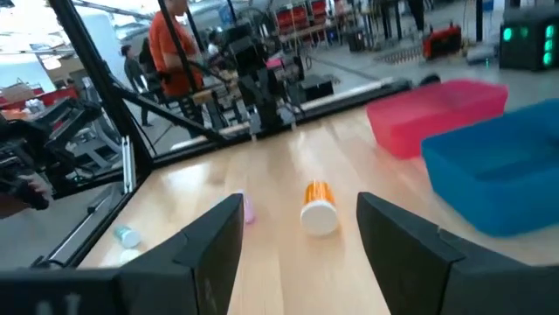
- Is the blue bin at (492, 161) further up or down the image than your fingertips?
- up
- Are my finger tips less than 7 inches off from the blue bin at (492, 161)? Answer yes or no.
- no
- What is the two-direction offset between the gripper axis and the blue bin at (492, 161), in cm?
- right 26.9 centimetres and down 7.8 centimetres
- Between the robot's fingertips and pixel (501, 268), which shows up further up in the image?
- the robot's fingertips
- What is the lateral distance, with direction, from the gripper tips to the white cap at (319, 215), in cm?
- right 3.6 centimetres
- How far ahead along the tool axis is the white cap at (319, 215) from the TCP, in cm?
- about 19.4 centimetres
